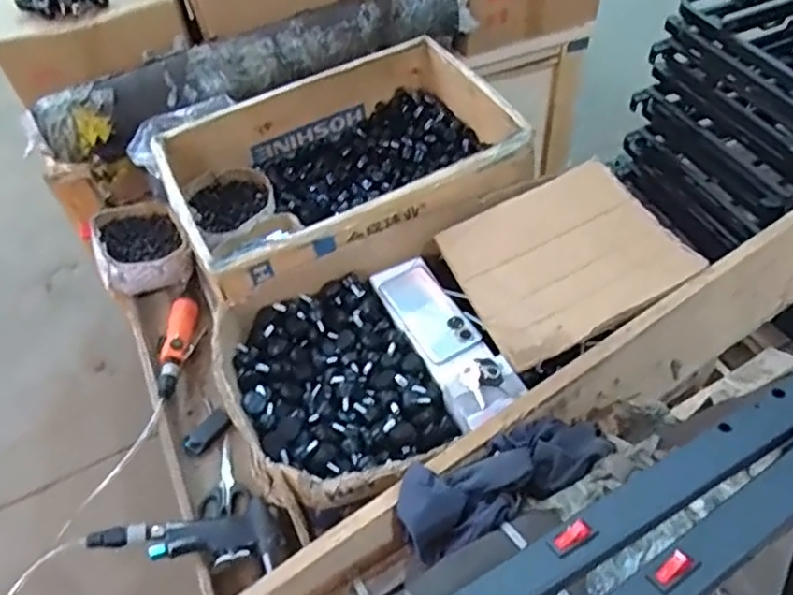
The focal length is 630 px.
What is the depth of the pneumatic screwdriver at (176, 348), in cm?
99.0
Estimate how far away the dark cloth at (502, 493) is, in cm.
61.0
